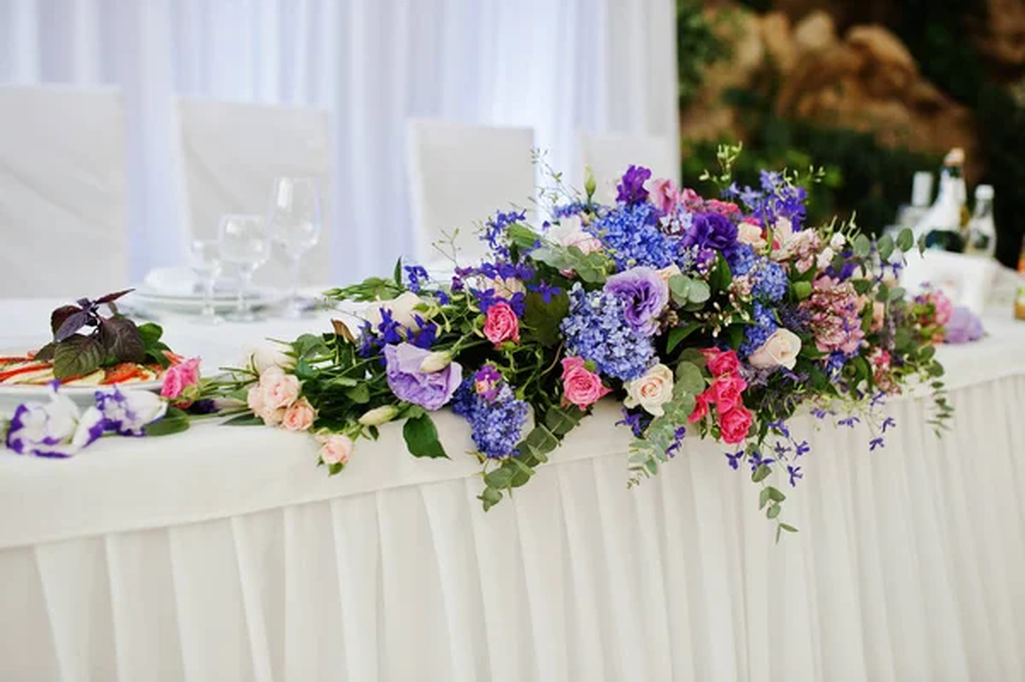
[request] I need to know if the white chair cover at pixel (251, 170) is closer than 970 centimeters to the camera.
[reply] Yes
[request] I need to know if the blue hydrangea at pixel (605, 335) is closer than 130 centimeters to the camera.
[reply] No
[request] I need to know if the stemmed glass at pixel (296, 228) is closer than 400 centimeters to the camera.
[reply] Yes
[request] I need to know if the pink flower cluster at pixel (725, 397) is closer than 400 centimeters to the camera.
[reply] Yes
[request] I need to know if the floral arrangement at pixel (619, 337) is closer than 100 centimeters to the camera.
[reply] No
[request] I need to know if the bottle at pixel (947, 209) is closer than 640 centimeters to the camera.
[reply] Yes
